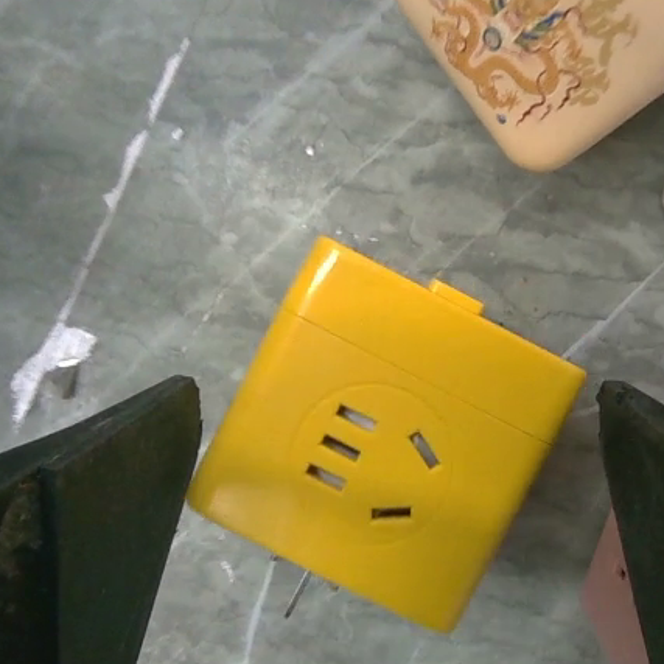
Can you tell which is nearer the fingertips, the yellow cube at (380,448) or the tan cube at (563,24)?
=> the yellow cube
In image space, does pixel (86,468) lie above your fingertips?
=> no
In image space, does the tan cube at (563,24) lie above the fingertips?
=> yes
